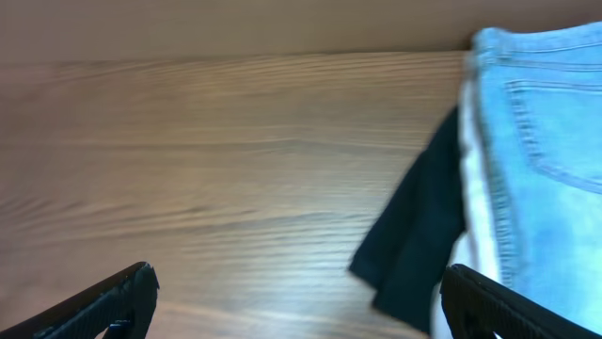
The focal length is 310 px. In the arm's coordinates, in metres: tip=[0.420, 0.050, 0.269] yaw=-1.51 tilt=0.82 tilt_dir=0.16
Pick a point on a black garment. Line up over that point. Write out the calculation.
Black garment: pixel (413, 246)
Going straight down, the gripper lands at: (323, 289)
Offset right in the image ≈ 0.101 m
Offset up in the image ≈ 0.046 m
Image right, in the arm's axes = (cos(yaw), sin(yaw)) = (cos(-1.51), sin(-1.51)) = (0.061, -0.998)
Image up, in the arm's axes = (-sin(yaw), cos(yaw)) = (0.998, 0.061)
Move = offset right × image right + offset up × image up = 0.101 × (0.061, -0.998) + 0.046 × (0.998, 0.061) = (0.052, -0.098) m
New position = tip + move = (0.420, 0.050) + (0.052, -0.098) = (0.472, -0.048) m
Distance to move = √(0.052² + (-0.098)²) = 0.111 m
Lined up to begin with (within 0.02 m)? 0.111 ≥ 0.02, so no
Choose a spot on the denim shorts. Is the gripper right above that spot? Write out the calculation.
Denim shorts: pixel (551, 161)
Going straight down, the gripper lands at: (323, 289)
Offset right in the image ≈ 0.230 m
Offset up in the image ≈ 0.118 m
Image right, in the arm's axes = (cos(yaw), sin(yaw)) = (cos(-1.51), sin(-1.51)) = (0.061, -0.998)
Image up, in the arm's axes = (-sin(yaw), cos(yaw)) = (0.998, 0.061)
Move = offset right × image right + offset up × image up = 0.230 × (0.061, -0.998) + 0.118 × (0.998, 0.061) = (0.132, -0.222) m
New position = tip + move = (0.420, 0.050) + (0.132, -0.222) = (0.552, -0.172) m
Distance to move = √(0.132² + (-0.222)²) = 0.258 m
Lined up (within 0.02 m)? 0.258 ≥ 0.02, so no
